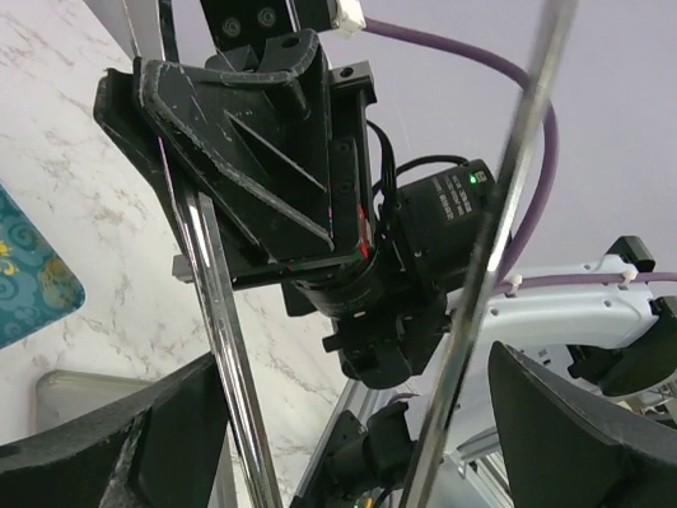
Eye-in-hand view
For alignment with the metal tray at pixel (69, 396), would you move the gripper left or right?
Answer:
left
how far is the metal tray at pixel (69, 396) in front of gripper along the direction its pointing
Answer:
12 centimetres
